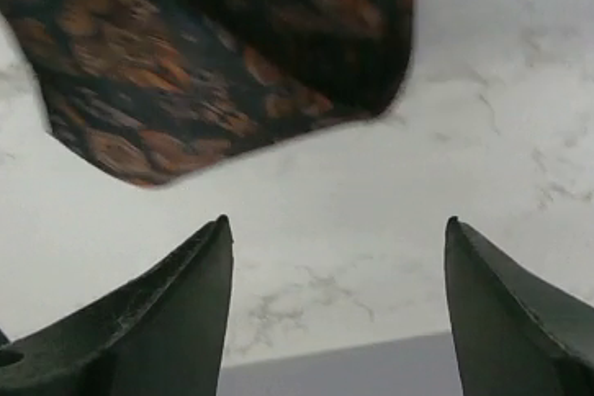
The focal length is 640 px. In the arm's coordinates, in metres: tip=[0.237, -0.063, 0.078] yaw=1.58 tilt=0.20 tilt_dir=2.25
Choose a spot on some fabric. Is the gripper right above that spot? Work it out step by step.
Fabric: pixel (275, 41)
Where the gripper would land: (305, 89)
Error right in the image: about -0.007 m
Error up in the image: about 0.016 m
Image right, in the arm's axes = (cos(yaw), sin(yaw)) = (cos(1.58), sin(1.58)) = (-0.009, 1.000)
Image up, in the arm's axes = (-sin(yaw), cos(yaw)) = (-1.000, -0.009)
Move = error right * image right + error up * image up = -0.007 * (-0.009, 1.000) + 0.016 * (-1.000, -0.009) = (-0.016, -0.007) m
Goal = tip + move = (0.237, -0.063) + (-0.016, -0.007) = (0.221, -0.070) m
Length of the move = sqrt((-0.016)^2 + (-0.007)^2) = 0.017 m
Lined up (within 0.02 m)? 0.017 < 0.02, so yes
